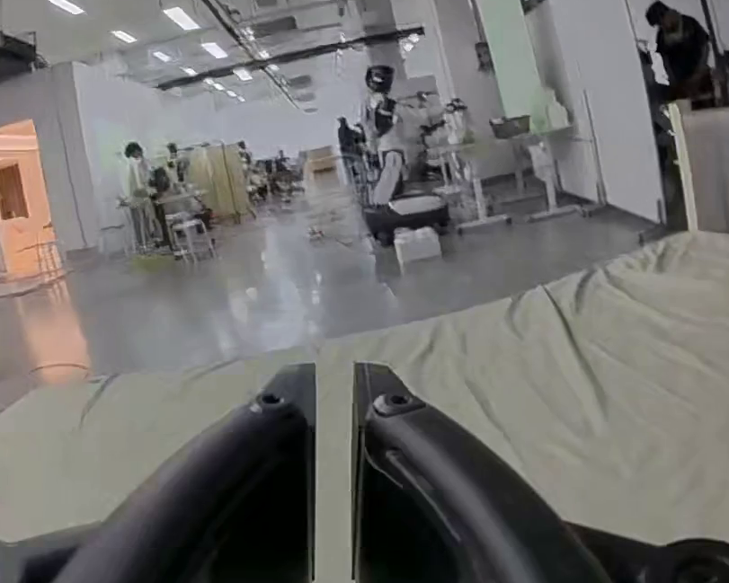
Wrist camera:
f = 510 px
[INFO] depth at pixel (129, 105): 692 centimeters.
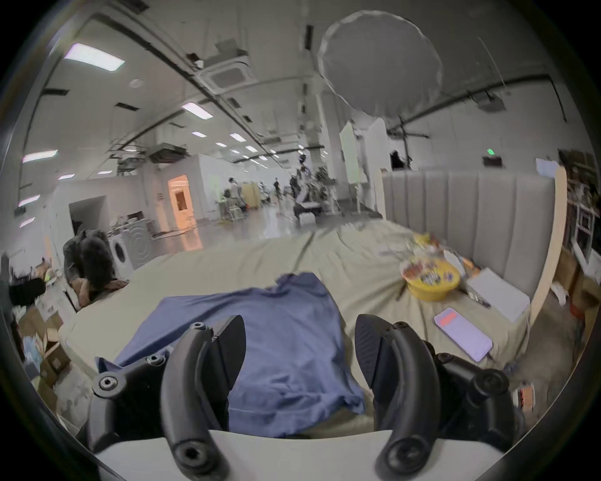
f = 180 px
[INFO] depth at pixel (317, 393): 23 centimeters.
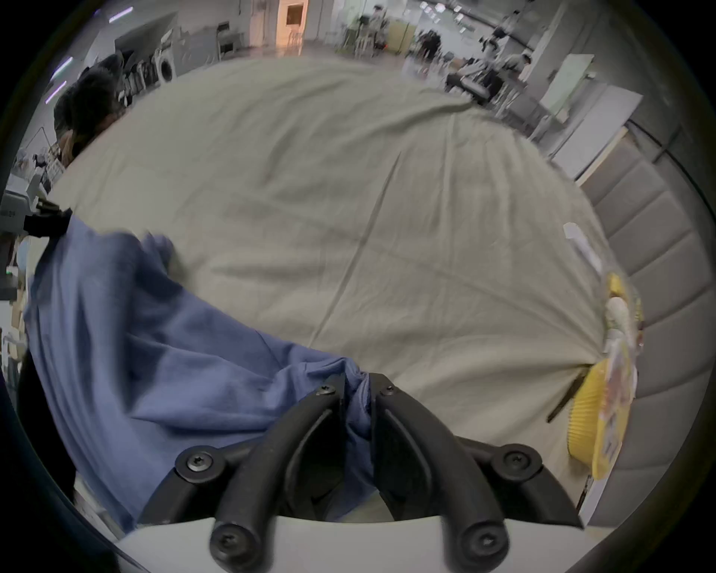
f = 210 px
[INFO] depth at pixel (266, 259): 14 centimeters.
